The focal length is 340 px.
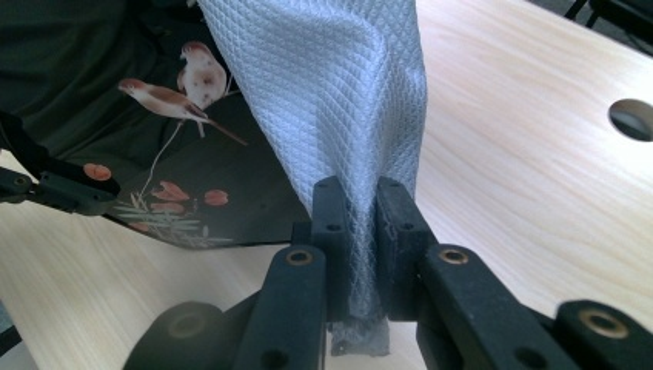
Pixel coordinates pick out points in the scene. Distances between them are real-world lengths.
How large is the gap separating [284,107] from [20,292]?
321 mm

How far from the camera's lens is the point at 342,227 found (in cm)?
7.8

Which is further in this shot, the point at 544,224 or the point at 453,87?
the point at 453,87

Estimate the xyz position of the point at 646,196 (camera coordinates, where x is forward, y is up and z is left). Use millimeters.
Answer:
(286, -10, -275)

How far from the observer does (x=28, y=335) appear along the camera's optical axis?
26.9 centimetres

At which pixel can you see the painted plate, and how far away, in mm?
(191, 154), 190 mm

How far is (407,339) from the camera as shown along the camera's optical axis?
0.253 metres

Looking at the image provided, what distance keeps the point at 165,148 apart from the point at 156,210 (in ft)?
0.228

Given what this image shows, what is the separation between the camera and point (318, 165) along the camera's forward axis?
0.112m

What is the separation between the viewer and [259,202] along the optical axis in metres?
0.235

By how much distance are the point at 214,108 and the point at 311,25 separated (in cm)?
8.4

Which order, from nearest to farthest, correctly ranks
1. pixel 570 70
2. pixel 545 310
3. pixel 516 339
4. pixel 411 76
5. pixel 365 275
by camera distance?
pixel 516 339 → pixel 365 275 → pixel 411 76 → pixel 545 310 → pixel 570 70

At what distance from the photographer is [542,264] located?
269 mm

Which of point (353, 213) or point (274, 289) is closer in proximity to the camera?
point (274, 289)

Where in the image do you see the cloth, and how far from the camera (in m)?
(339,76), 0.101 m

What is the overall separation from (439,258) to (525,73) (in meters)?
0.358

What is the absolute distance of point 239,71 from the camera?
0.112 metres

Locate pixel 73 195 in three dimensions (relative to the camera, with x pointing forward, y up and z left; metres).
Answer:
(0.200, -0.006, 0.152)

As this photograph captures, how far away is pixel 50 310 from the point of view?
0.906ft
